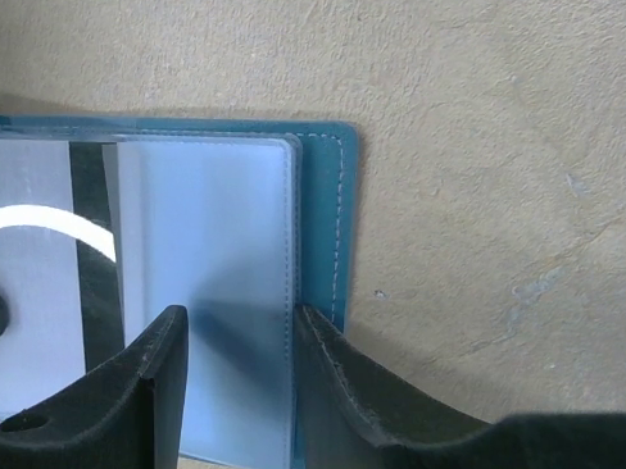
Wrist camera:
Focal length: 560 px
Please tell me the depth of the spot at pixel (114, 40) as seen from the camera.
14.8 cm
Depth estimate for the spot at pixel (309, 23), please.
14.0 cm
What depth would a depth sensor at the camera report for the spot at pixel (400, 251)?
14.7 cm
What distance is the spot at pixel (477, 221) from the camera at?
14.3 cm
